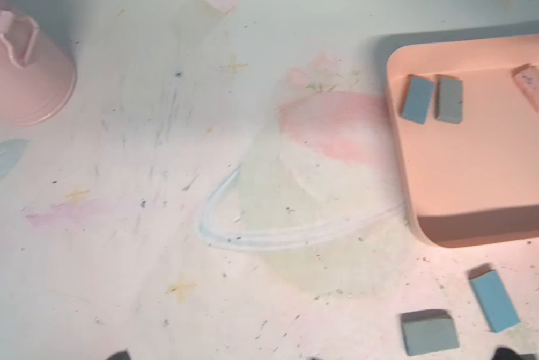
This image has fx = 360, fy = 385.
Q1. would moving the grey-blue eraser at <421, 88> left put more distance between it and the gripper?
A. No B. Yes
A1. A

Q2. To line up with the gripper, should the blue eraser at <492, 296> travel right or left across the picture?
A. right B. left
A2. B

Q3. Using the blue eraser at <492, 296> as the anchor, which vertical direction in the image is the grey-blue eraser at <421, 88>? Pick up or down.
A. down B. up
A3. B

